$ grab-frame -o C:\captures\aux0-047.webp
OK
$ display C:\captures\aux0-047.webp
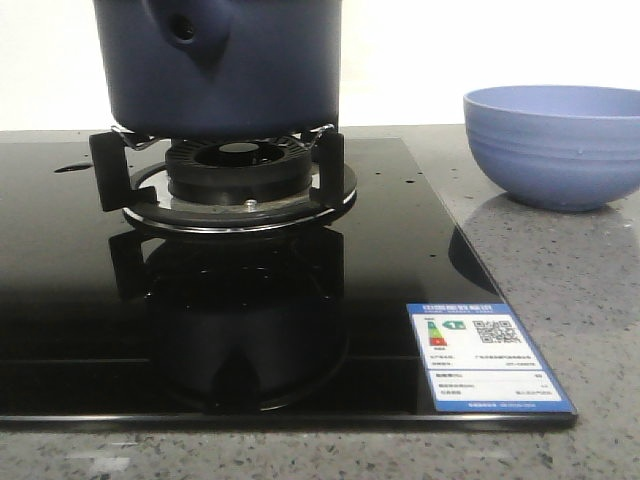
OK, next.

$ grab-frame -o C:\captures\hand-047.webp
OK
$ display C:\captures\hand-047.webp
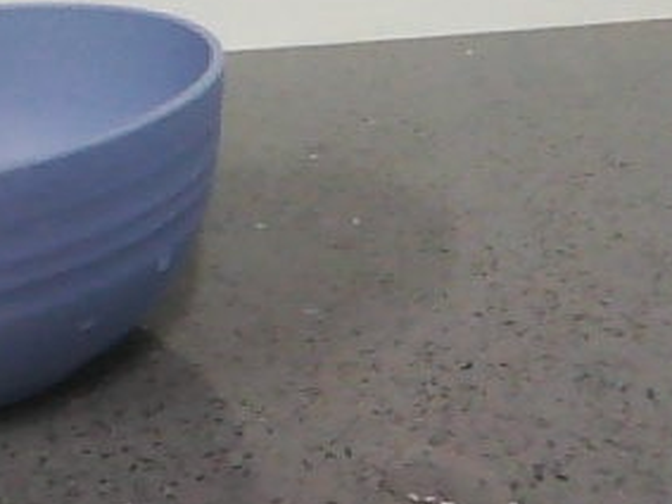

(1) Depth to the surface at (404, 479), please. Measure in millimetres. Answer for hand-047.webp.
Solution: 246
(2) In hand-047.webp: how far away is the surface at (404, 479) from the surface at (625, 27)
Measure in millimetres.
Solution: 366
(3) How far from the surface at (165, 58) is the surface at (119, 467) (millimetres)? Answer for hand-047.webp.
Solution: 119
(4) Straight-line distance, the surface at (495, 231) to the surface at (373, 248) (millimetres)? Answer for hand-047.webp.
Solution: 38
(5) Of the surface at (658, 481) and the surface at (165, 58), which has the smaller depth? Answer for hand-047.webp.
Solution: surface at (658, 481)
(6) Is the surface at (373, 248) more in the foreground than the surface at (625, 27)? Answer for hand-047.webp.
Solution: Yes
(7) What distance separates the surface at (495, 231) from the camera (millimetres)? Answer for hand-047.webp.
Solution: 359
